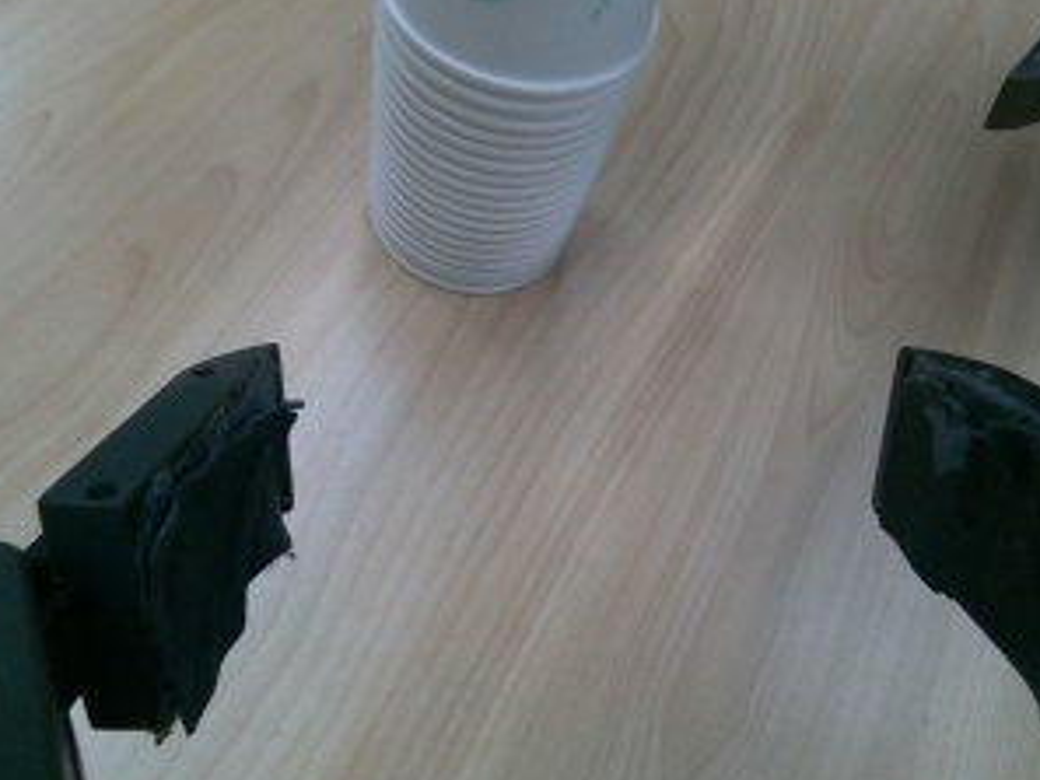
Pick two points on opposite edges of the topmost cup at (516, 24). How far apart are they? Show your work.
Real size ≈ 5.8 cm
Edges: (404, 24), (653, 24)
Size in the image = 653 − 404 = 249 px
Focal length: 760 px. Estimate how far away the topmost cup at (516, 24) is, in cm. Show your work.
Depth = focal length × real size ÷ size in the image = 760 × 5.8 ÷ 249 = 17.7 cm
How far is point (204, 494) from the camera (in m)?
0.075
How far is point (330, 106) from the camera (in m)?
0.286
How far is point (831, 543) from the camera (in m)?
0.243
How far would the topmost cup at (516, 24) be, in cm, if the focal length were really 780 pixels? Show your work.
Depth = focal length × real size ÷ size in the image = 780 × 5.8 ÷ 249 = 18.2 cm
